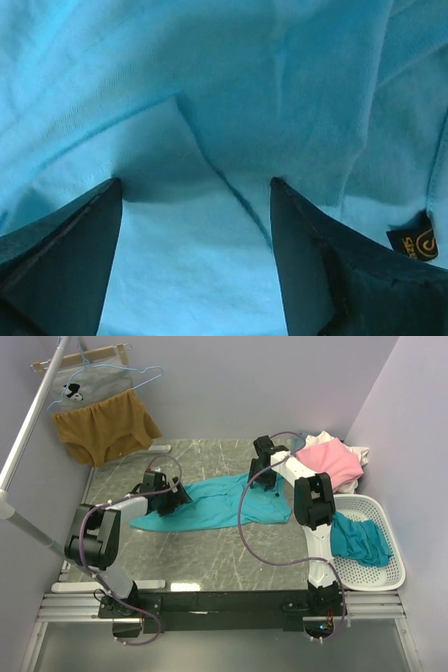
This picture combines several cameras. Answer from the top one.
hey which is further back, the spot at pixel 164,238 or the spot at pixel 301,241 It's the spot at pixel 164,238.
How far is the spot at pixel 164,238 from the small label at 411,243? 9.6 cm
Tell me the distance from the camera to the small label at 411,243. Approximately 15.4 cm.
From the camera, how far is the spot at pixel 305,290? 9.6 cm, roughly.
